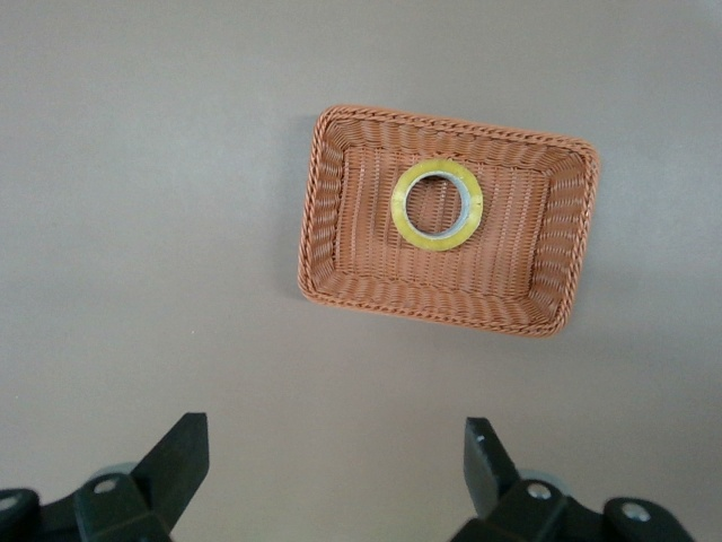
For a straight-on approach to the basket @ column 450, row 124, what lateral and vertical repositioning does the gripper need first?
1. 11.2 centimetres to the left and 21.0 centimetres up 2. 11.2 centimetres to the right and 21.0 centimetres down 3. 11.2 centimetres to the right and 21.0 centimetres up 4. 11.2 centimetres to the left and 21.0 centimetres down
3.
